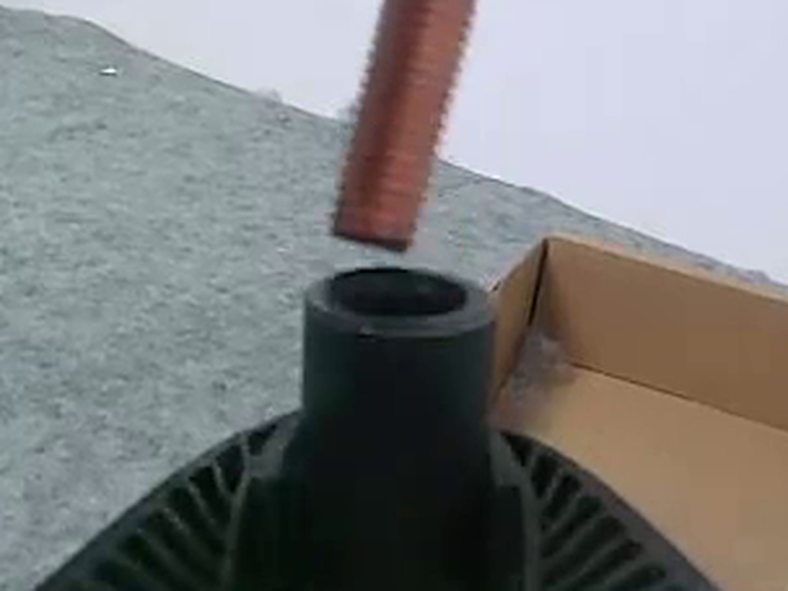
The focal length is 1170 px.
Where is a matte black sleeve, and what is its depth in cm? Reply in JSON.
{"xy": [392, 426], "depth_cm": 10.5}
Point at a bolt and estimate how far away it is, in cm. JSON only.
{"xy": [426, 3], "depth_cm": 10.9}
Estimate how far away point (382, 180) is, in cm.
11.0
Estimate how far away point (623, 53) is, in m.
0.51
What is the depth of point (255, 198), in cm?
46.1
